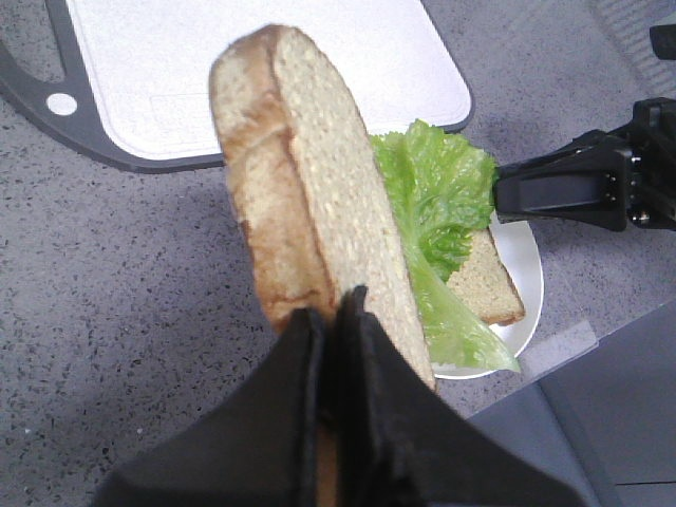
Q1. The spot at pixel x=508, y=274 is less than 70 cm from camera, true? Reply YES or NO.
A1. YES

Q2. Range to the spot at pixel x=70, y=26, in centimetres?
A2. 32.5 cm

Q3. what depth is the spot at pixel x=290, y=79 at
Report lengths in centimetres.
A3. 12.3 cm

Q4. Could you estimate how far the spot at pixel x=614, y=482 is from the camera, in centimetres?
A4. 118.0 cm

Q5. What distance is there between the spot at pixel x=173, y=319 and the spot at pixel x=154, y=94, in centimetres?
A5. 14.5 cm

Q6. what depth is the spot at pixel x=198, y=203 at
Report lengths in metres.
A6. 0.315 m

